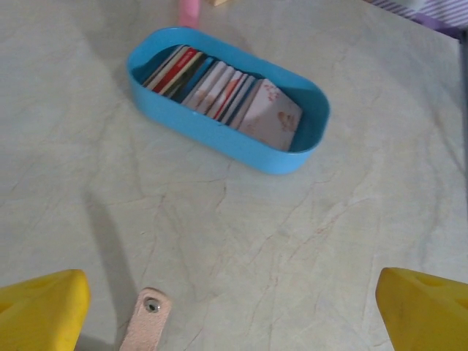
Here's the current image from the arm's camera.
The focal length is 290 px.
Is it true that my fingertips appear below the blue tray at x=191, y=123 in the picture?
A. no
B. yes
B
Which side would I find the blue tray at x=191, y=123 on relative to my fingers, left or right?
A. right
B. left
B
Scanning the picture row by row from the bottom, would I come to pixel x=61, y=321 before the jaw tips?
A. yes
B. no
A
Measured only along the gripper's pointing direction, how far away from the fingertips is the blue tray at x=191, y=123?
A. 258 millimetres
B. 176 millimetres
B
